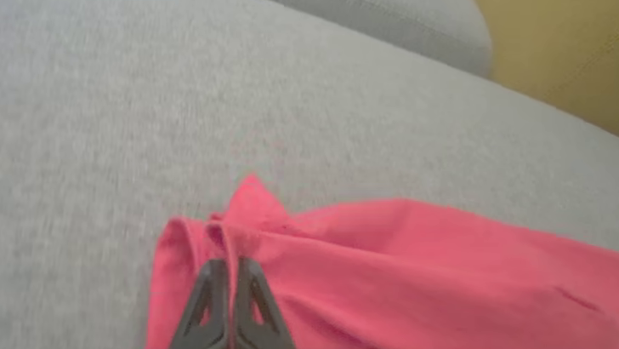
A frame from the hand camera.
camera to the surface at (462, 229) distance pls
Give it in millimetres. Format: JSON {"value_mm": 189}
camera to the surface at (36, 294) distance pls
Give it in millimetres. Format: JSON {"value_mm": 104}
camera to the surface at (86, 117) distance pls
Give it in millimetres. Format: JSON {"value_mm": 152}
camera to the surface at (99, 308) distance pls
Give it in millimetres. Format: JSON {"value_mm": 110}
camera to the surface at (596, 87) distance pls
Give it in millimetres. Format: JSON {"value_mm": 626}
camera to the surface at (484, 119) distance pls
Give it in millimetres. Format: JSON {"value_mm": 330}
